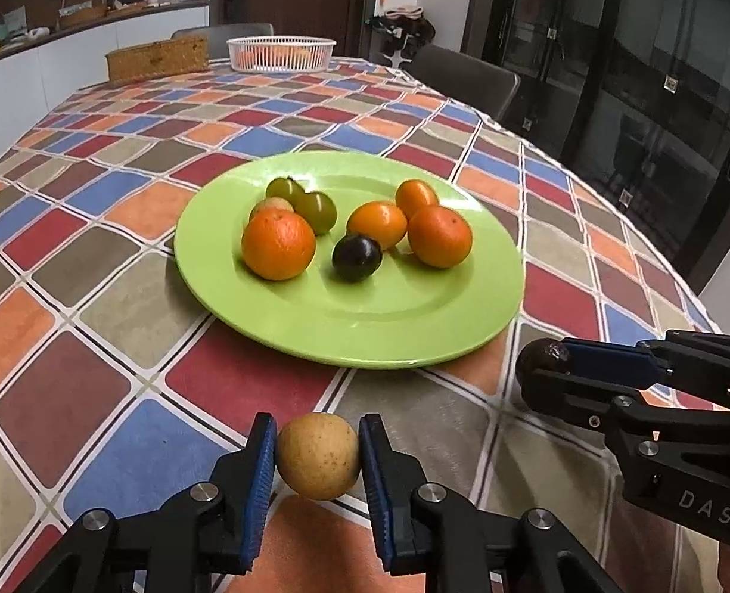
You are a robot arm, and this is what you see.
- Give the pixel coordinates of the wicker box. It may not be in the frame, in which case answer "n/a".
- (157, 59)
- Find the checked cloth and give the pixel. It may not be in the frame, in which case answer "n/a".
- (82, 391)
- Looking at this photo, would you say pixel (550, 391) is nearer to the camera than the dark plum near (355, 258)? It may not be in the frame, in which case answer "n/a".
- yes
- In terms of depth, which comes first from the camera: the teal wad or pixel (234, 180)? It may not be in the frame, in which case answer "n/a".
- n/a
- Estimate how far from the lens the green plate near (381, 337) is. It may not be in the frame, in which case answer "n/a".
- It's 0.167 metres away.
